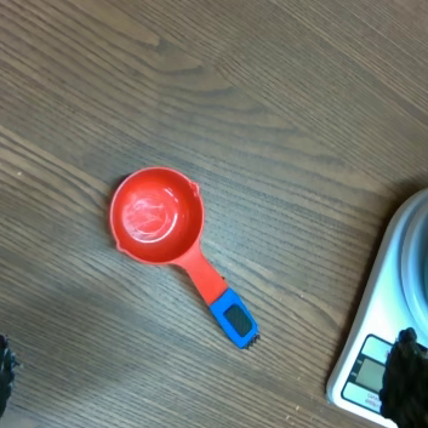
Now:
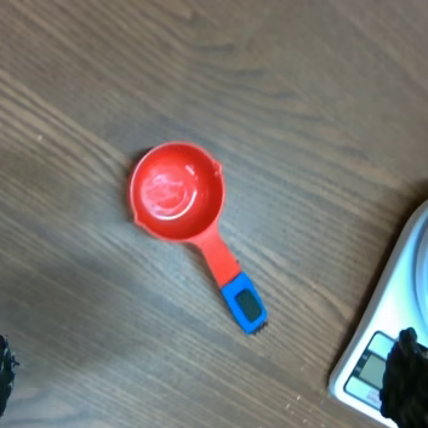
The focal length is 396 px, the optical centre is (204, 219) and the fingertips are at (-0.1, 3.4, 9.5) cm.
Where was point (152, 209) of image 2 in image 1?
[134, 234]
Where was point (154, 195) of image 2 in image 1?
[136, 220]
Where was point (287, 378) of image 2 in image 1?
[284, 389]
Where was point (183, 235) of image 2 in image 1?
[167, 257]
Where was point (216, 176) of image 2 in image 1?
[195, 196]
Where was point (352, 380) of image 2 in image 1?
[349, 385]
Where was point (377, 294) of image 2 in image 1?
[366, 297]
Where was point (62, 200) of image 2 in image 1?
[45, 233]
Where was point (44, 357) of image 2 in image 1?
[38, 390]
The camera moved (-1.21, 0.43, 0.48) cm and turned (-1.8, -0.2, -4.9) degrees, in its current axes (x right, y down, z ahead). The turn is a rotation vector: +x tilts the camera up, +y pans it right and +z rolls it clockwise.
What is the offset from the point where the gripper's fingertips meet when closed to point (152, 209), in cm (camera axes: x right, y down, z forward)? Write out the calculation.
Same point in image 1: (134, 234)
Lens distortion: small
Corrected for the turn = (134, 234) rotated by (1.8, 0.2, 4.9) degrees = (135, 216)
Parallax in x = 135 - 152 = -17 px
Pixels from centre = 135 - 204 = -69 px
Depth = (focal length × move right - pixels from centre × move ahead) / parallax = (396 × (-1.21) - (-69) × 0.48) / (-17) = (-479.16 - (-33.12)) / (-17) = -446.04 / (-17) = 26.2 cm
Right of the camera = (x - centre x) × depth / focal length = (152 - 204) × 26.2 / 396 = -3.4 cm
Down from the camera = (y - centre y) × depth / focal length = (209 - 219) × 26.2 / 396 = -0.7 cm
Offset = (right, down, depth) - fingertips = (-3.4, -0.7, 26.2) - (-0.1, 3.4, 9.5) = (-3.3, -4.1, 16.7) cm
Would the fingertips close on that exact spot? no
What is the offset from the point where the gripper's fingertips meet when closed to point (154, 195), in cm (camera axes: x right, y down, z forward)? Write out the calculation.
Same point in image 1: (136, 220)
Lens distortion: small
Corrected for the turn = (136, 220) rotated by (1.8, 0.2, 4.9) degrees = (138, 202)
Parallax in x = 138 - 154 = -16 px
Pixels from centre = 138 - 204 = -66 px
Depth = (focal length × move right - pixels from centre × move ahead) / parallax = (396 × (-1.21) - (-66) × 0.48) / (-16) = (-479.16 - (-31.68)) / (-16) = -447.48 / (-16) = 28.0 cm
Right of the camera = (x - centre x) × depth / focal length = (154 - 204) × 28.0 / 396 = -3.5 cm
Down from the camera = (y - centre y) × depth / focal length = (195 - 219) × 28.0 / 396 = -1.7 cm
Offset = (right, down, depth) - fingertips = (-3.5, -1.7, 28.0) - (-0.1, 3.4, 9.5) = (-3.4, -5.1, 18.5) cm
Would the fingertips close on that exact spot? no
